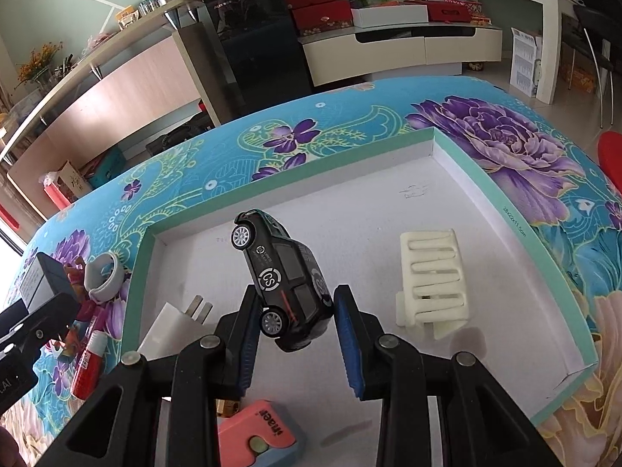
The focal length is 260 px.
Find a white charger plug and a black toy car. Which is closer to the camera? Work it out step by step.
White charger plug: at (171, 325), depth ≈ 13.7 cm
Black toy car: at (288, 286), depth ≈ 11.0 cm
Compare the depths: 11.0 < 13.7
Closer: black toy car
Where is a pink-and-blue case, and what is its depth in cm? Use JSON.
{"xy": [258, 440], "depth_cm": 10.3}
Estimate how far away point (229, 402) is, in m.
0.125
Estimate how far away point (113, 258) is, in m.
0.241
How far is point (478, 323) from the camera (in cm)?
12.3
